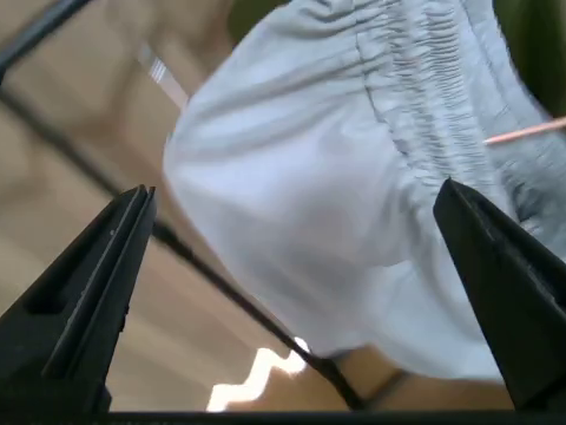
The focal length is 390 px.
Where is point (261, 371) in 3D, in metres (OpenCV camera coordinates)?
(-0.073, 0.520, 1.244)

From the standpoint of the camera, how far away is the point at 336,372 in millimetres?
1128

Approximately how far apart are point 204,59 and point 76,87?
22.5 centimetres

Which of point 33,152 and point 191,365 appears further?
point 191,365

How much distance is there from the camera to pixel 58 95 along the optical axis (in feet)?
2.002

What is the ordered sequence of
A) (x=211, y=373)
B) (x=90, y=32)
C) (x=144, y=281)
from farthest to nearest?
(x=211, y=373) > (x=144, y=281) > (x=90, y=32)

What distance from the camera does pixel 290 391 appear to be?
1169 mm

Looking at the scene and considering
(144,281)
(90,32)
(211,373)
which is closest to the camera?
(90,32)

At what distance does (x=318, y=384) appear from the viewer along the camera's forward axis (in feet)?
3.748

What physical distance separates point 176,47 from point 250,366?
100.8 centimetres

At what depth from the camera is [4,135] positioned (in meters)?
0.603

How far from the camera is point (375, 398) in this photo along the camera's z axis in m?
1.062

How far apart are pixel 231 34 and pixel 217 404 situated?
1.125 meters

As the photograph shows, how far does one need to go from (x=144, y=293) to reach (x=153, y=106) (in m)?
0.455

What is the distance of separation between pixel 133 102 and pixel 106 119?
0.058 m

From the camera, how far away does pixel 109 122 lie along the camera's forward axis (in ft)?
2.199

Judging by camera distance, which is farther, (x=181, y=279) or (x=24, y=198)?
(x=181, y=279)

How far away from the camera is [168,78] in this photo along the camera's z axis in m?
0.662

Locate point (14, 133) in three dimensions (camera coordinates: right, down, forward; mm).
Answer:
(-448, -131, 610)

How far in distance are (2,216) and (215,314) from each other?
576 millimetres

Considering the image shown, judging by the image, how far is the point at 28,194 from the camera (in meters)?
0.668

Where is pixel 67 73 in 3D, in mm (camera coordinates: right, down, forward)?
(-352, -227, 602)

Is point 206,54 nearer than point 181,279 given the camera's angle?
Yes
